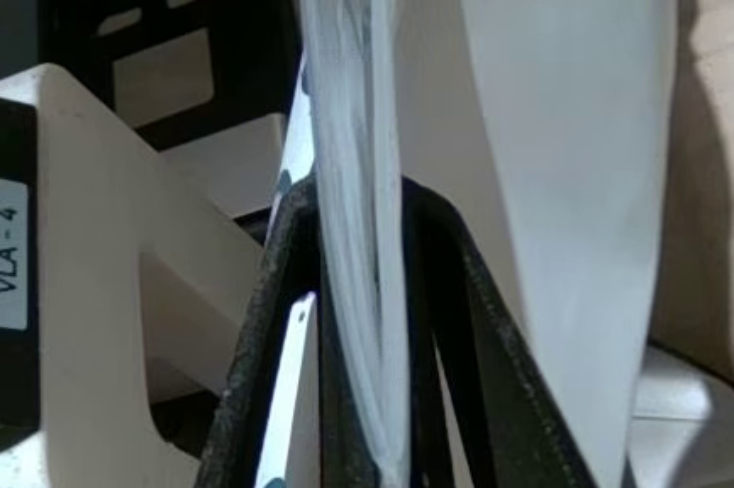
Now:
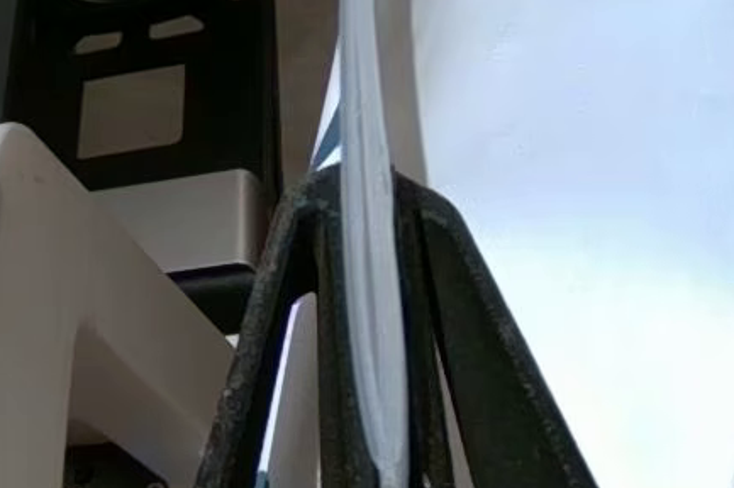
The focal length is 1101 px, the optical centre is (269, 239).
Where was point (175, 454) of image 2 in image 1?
hidden
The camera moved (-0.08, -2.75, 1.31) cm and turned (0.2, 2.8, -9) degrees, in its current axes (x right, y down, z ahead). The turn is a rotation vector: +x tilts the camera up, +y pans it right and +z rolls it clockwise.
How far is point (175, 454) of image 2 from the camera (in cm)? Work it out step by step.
Same point in image 1: hidden, so can't triangulate
Estimated depth: about 42.4 cm
